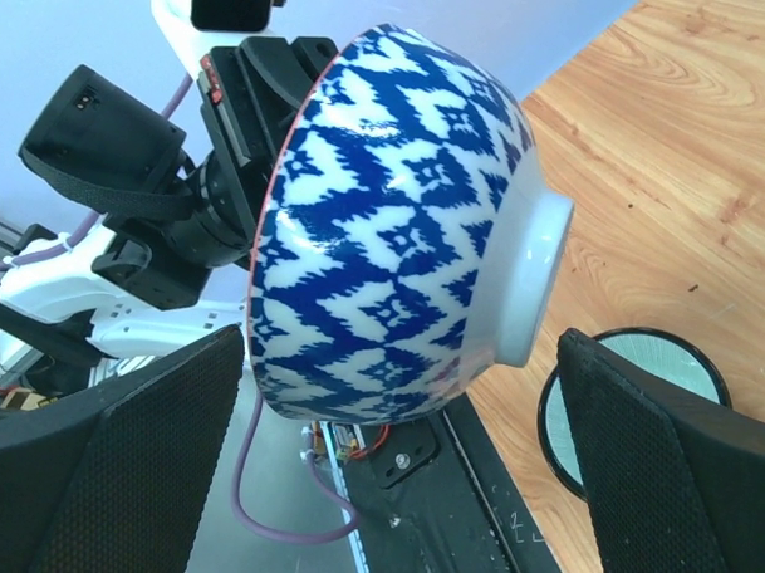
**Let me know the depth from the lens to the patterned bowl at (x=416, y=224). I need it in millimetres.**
~109 millimetres.

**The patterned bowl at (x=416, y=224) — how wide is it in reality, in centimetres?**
~6.8 centimetres.

